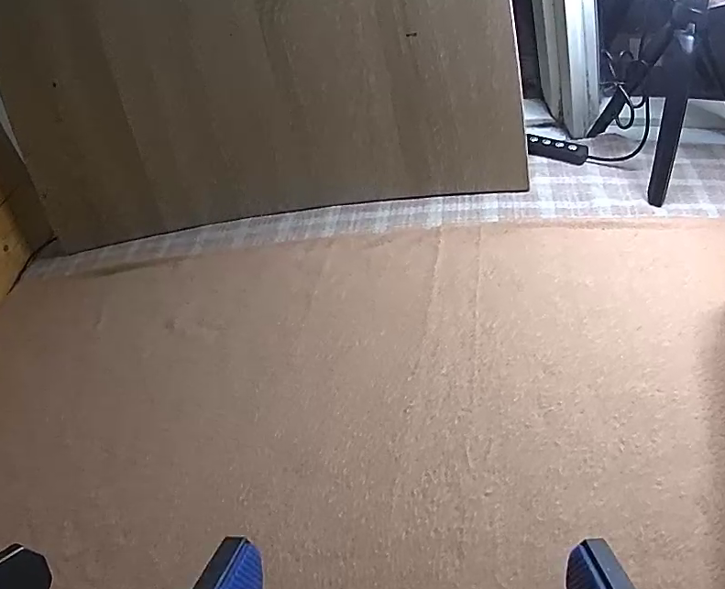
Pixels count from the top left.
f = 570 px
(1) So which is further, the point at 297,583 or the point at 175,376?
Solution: The point at 175,376
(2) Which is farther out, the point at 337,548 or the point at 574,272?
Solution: The point at 574,272
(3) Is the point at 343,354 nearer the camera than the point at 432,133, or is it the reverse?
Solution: The point at 343,354
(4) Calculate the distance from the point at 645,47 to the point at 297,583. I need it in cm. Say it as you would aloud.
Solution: Fifty-one centimetres
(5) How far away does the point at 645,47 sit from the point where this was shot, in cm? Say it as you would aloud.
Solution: Forty-four centimetres
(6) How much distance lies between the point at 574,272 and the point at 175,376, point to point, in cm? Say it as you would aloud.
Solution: Thirty-one centimetres
